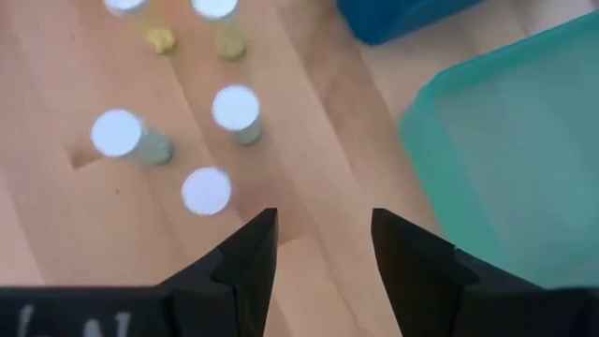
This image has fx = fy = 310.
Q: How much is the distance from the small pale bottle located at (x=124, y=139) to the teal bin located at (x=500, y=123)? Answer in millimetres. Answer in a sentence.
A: As the crow flies, the small pale bottle located at (x=124, y=139) to the teal bin located at (x=500, y=123) is 275 mm.
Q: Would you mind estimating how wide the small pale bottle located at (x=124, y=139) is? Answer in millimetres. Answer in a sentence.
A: The small pale bottle located at (x=124, y=139) measures 23 mm across.
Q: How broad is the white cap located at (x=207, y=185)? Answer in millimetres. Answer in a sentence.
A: Measured across, the white cap located at (x=207, y=185) comes to 26 mm.
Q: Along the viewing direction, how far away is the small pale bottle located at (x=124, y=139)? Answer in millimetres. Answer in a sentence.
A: In camera coordinates, the small pale bottle located at (x=124, y=139) has a depth of 165 mm.
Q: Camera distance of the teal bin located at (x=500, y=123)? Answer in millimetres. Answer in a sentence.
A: Seen from the camera, the teal bin located at (x=500, y=123) lies at a depth of 249 mm.
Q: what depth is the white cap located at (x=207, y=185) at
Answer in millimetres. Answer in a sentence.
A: The range from the camera to the white cap located at (x=207, y=185) is 165 mm.
